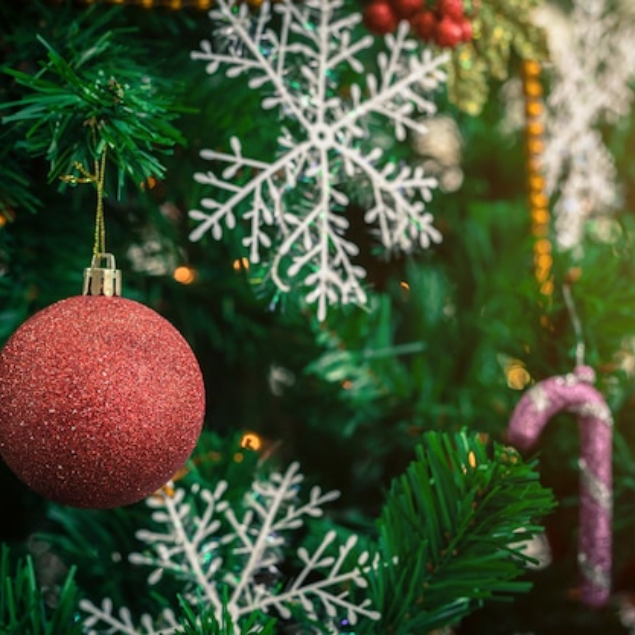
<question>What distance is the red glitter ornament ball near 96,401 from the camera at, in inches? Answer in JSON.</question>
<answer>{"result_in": 14.1}</answer>
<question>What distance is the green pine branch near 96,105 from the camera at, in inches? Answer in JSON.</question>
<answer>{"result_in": 14.5}</answer>
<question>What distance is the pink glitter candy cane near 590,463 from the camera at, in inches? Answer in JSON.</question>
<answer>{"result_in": 17.7}</answer>
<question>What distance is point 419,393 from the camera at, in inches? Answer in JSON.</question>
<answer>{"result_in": 19.4}</answer>
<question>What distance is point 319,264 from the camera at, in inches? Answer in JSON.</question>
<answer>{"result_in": 16.6}</answer>
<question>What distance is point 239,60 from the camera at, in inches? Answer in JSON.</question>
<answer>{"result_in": 16.4}</answer>
